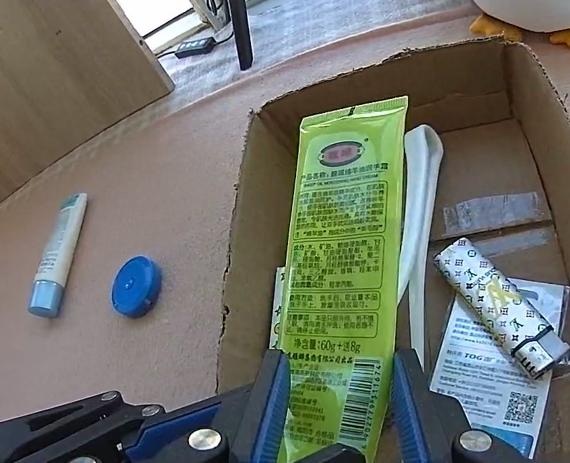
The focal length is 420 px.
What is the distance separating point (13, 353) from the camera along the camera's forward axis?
38.7 cm

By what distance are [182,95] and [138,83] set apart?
63mm

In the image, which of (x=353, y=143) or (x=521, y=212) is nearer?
(x=353, y=143)

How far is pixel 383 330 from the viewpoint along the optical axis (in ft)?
0.38

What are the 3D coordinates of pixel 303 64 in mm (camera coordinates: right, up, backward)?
(14, 150, -354)

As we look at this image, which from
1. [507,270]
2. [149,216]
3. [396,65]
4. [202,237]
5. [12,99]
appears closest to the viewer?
[507,270]

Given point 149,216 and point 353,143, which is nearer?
point 353,143

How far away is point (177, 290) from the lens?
29.4cm

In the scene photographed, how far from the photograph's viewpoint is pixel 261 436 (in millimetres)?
80

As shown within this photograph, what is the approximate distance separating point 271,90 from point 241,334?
0.24 m

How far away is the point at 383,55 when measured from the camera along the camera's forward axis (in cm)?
30.9

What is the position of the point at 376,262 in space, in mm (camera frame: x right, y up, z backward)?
(28, -9, -123)

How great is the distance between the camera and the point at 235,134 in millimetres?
348

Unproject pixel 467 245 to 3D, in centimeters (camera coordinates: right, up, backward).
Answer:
(8.8, -0.6, -18.8)

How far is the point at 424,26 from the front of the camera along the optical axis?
0.31 meters

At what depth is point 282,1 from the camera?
0.45m

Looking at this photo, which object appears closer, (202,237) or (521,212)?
(521,212)

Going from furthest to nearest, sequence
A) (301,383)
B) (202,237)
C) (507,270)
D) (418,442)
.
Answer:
1. (202,237)
2. (507,270)
3. (301,383)
4. (418,442)

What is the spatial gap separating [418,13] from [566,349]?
1.024 ft

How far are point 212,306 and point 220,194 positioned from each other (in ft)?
0.30

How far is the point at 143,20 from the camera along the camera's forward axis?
529mm

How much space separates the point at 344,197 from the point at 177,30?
502 millimetres

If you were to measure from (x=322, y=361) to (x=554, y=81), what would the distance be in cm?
24.2
